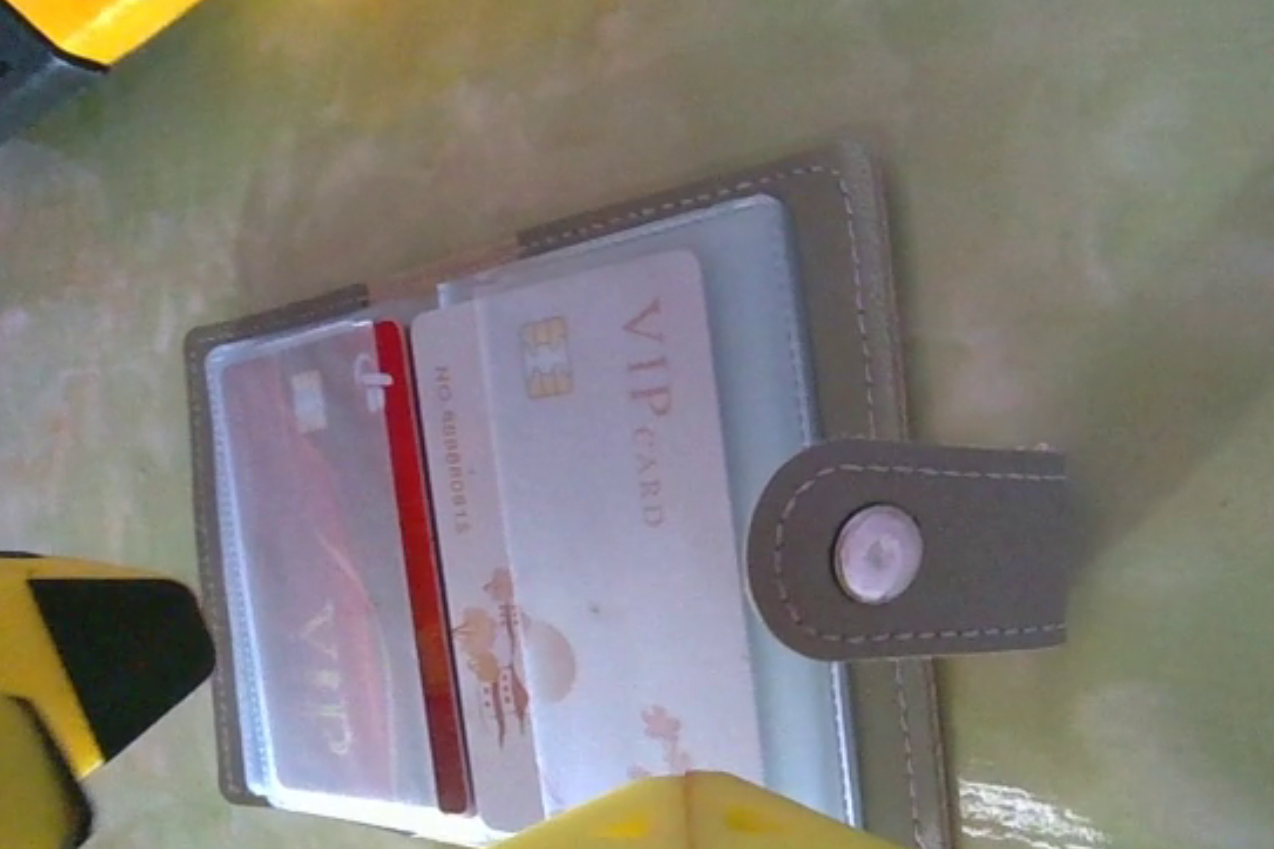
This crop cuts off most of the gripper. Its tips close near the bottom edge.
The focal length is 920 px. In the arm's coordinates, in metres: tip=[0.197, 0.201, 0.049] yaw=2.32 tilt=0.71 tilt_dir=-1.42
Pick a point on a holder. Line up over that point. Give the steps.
Holder: at (876, 299)
Spot straight below the gripper: (827, 730)
Gap right in the picture: about 0.006 m
Gap up in the picture: about 0.056 m
Picture right, in the arm's axes = (cos(yaw), sin(yaw)) = (cos(2.32), sin(2.32)) = (-0.681, 0.732)
Picture up, in the arm's axes = (-sin(yaw), cos(yaw)) = (-0.732, -0.681)
Move = gap right * picture right + gap up * picture up = 0.006 * (-0.681, 0.732) + 0.056 * (-0.732, -0.681) = (-0.045, -0.034) m
Goal = tip + move = (0.197, 0.201) + (-0.045, -0.034) = (0.152, 0.167) m
Distance to move = sqrt((-0.045)^2 + (-0.034)^2) = 0.056 m
Lined up before the move (within 0.02 m)? 0.056 >= 0.02, so no
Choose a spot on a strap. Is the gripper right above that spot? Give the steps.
Strap: at (946, 545)
Spot straight below the gripper: (827, 730)
Gap right in the picture: about 0.020 m
Gap up in the picture: about 0.028 m
Picture right, in the arm's axes = (cos(yaw), sin(yaw)) = (cos(2.32), sin(2.32)) = (-0.681, 0.732)
Picture up, in the arm's axes = (-sin(yaw), cos(yaw)) = (-0.732, -0.681)
Move = gap right * picture right + gap up * picture up = 0.020 * (-0.681, 0.732) + 0.028 * (-0.732, -0.681) = (-0.034, -0.004) m
Goal = tip + move = (0.197, 0.201) + (-0.034, -0.004) = (0.163, 0.197) m
Distance to move = sqrt((-0.034)^2 + (-0.004)^2) = 0.034 m
Lined up (within 0.02 m)? 0.034 >= 0.02, so no
